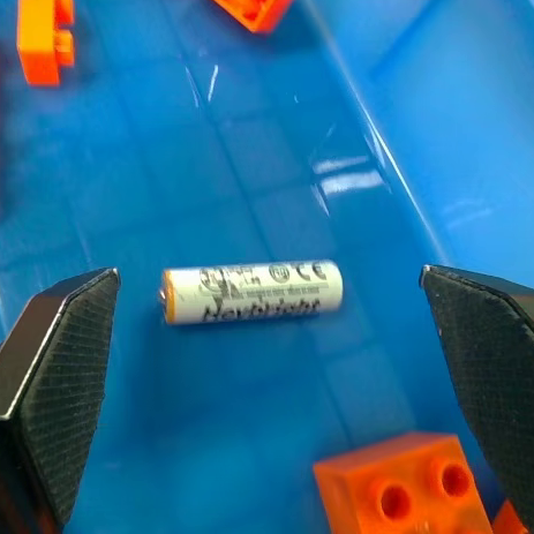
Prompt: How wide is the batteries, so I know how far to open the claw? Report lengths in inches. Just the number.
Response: 0.6

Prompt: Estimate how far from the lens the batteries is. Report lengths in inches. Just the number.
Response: 4.5

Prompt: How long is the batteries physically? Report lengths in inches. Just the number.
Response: 1.9

